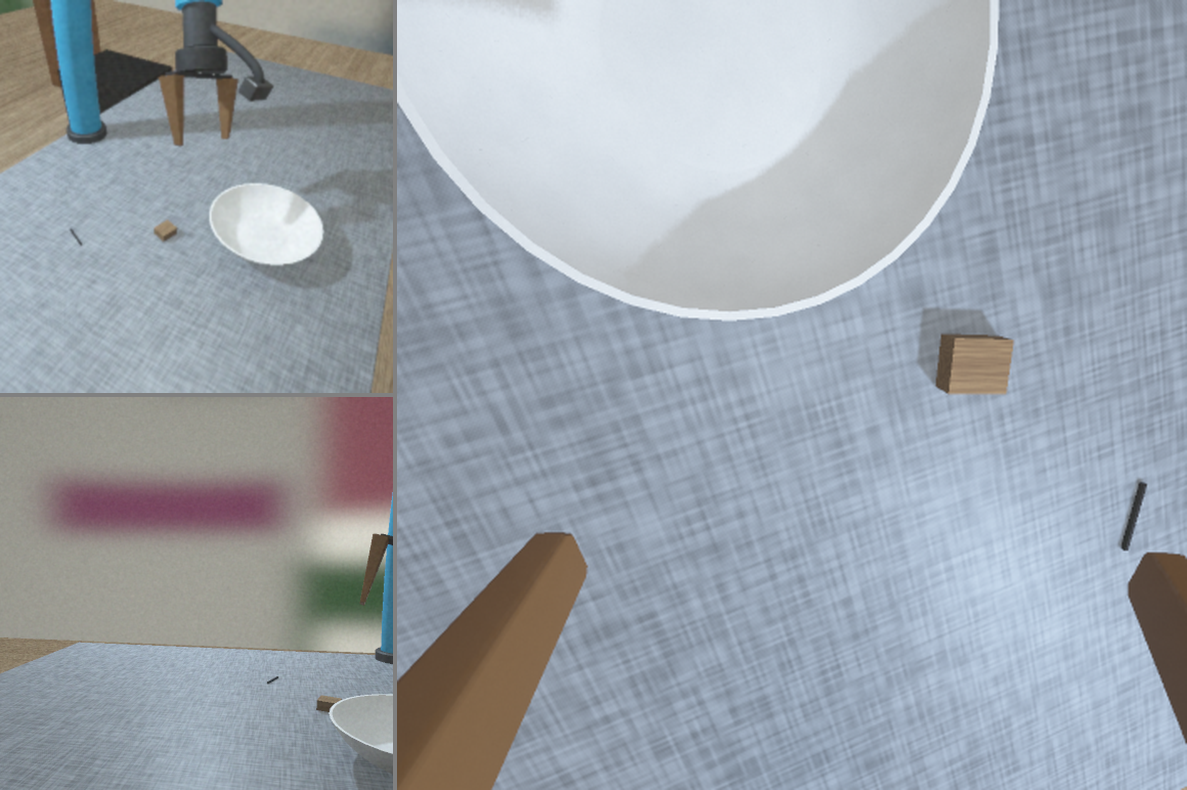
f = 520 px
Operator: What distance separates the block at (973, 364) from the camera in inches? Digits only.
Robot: 9.1
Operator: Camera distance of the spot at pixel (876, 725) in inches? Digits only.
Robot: 11.5
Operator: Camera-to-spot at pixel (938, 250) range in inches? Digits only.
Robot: 9.0
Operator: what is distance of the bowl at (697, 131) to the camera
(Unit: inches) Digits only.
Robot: 7.9
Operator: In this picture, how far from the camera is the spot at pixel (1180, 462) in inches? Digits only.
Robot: 11.1
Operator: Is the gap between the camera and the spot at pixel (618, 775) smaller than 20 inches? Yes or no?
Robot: Yes.
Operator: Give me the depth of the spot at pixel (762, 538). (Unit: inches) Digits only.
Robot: 9.9
